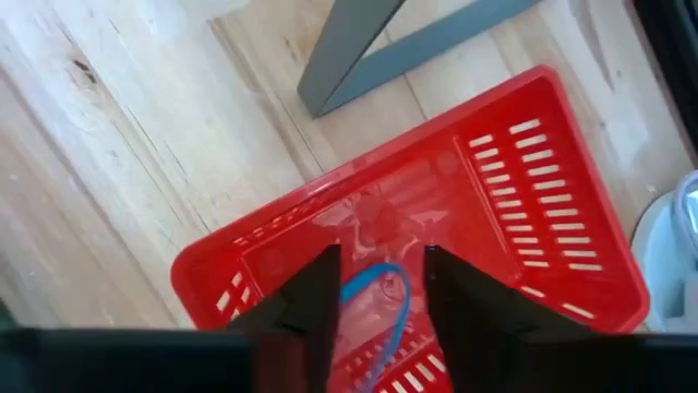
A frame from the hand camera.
Tell me the sideways offset of the red basket at (437, 236) relative to the end effector.
a) right by 1.4 inches
b) left by 1.4 inches

a

How much further along its pointing direction must the tool tip go to reach the level of the red basket at (437, 236)?
a) 1.6 inches
b) 2.6 inches

b

